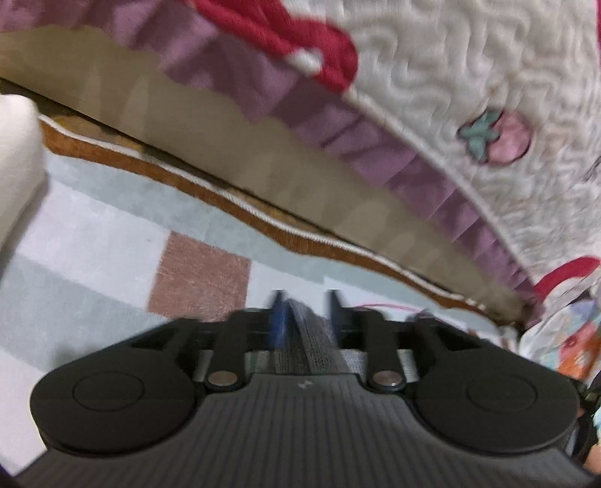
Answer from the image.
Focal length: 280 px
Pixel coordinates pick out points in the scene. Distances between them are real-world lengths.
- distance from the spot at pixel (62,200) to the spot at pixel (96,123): 0.097 meters
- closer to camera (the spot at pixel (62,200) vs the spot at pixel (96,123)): the spot at pixel (62,200)
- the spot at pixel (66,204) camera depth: 0.153 meters
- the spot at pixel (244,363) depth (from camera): 0.068 meters
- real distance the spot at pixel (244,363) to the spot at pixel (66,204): 0.187 meters
